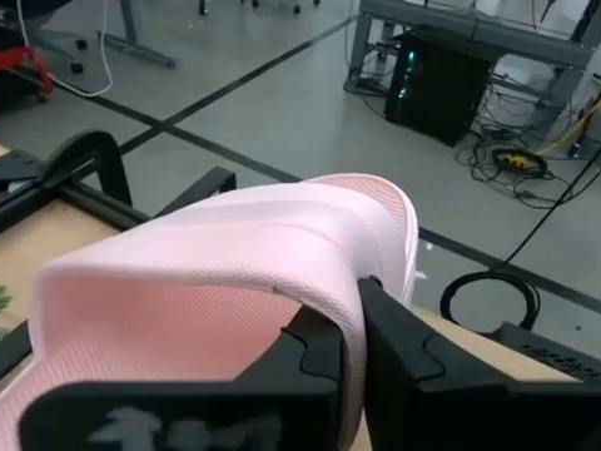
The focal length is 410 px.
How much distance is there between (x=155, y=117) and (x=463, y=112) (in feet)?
5.395

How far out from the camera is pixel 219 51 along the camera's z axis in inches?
112.81

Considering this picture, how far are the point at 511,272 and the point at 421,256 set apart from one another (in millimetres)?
361

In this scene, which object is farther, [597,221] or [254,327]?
[597,221]

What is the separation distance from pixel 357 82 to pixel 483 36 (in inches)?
32.44

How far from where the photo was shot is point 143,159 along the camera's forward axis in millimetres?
1891

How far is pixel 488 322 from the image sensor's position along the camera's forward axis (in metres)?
1.355

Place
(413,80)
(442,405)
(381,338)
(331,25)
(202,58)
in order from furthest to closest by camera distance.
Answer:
(331,25) → (202,58) → (413,80) → (381,338) → (442,405)

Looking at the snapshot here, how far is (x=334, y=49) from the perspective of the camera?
3101 millimetres

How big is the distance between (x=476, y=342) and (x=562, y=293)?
5.424 ft

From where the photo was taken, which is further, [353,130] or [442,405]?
[353,130]

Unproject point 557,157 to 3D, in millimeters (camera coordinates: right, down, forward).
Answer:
(1448, -384, 2241)

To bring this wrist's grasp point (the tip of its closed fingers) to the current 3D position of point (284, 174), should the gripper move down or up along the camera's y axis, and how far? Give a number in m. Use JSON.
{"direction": "up", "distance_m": 0.258}

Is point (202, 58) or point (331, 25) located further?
point (331, 25)

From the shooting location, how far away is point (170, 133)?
2071 mm

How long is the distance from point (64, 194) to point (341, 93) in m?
2.366

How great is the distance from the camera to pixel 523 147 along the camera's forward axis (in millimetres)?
2251

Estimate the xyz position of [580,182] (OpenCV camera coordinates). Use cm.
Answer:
(146.4, -22.6, 207.9)

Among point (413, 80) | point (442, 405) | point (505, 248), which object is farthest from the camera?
point (413, 80)

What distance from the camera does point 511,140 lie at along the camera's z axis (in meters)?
2.283

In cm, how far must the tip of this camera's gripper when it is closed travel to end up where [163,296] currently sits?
5.8

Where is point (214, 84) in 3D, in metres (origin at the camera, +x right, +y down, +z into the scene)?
(-0.531, -0.872, 2.504)

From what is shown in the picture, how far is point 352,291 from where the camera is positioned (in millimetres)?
89

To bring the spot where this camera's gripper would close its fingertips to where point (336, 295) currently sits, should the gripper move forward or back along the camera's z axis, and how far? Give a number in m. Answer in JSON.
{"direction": "back", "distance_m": 0.026}

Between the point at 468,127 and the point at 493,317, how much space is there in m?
1.239

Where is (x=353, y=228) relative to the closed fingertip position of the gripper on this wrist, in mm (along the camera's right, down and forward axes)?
(4, -18, 14)

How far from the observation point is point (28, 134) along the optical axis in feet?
6.360
